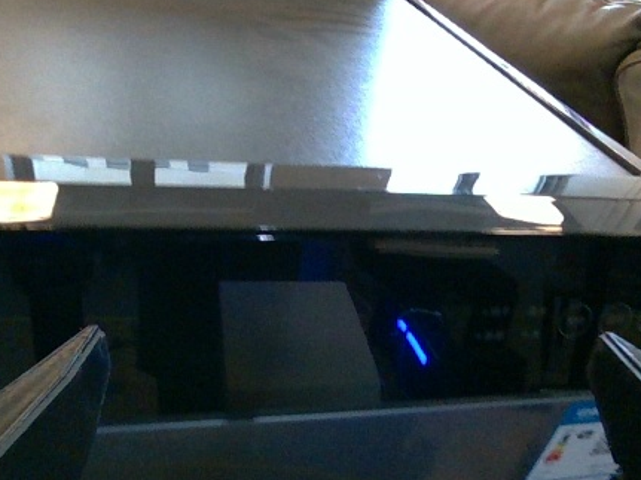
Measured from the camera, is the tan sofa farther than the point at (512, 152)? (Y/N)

Y

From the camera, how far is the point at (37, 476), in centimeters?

7.6 centimetres

